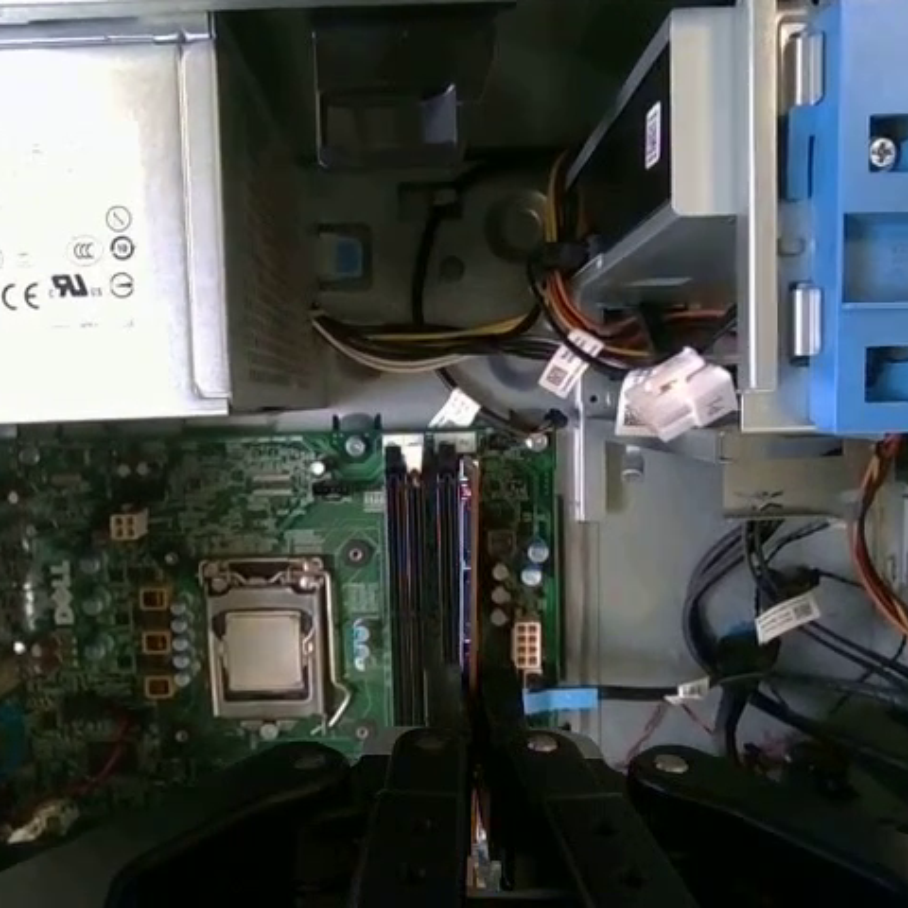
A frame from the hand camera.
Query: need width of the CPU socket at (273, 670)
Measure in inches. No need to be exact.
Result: 2 inches.
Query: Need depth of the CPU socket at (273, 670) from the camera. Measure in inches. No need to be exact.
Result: 12 inches.
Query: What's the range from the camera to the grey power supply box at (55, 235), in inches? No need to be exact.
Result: 6 inches.
